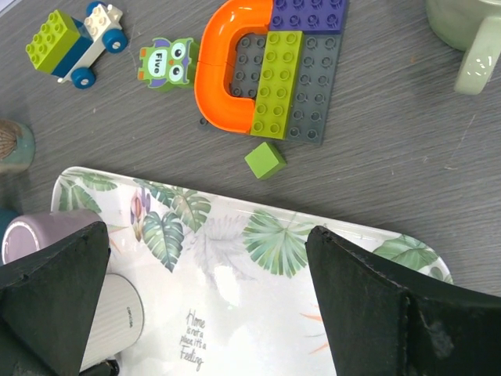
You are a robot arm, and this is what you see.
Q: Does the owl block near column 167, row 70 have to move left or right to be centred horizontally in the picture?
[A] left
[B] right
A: B
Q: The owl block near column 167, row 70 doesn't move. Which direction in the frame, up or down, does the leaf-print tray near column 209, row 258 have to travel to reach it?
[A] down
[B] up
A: B
